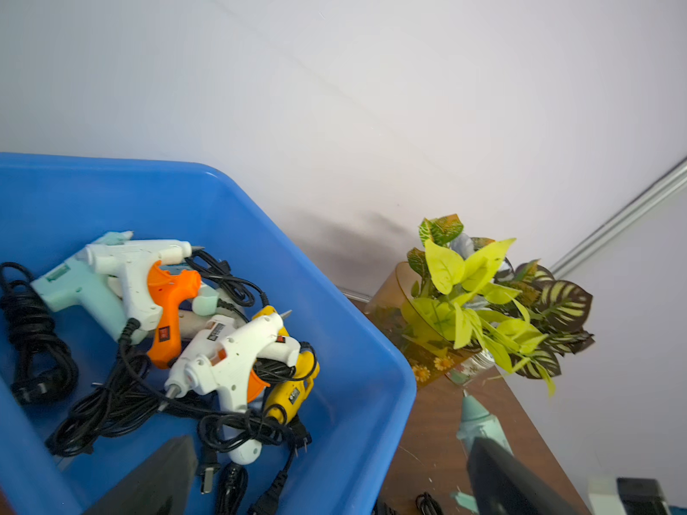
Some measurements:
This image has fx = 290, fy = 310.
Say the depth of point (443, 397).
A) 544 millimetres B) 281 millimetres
A

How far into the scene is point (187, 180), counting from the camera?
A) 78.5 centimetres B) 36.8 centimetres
B

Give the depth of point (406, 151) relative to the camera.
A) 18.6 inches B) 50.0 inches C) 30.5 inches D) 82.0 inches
A

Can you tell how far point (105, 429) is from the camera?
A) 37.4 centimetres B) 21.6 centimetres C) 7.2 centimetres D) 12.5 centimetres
B

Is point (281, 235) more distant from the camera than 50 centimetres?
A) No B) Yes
A

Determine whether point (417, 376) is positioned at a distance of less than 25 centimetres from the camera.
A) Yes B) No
B

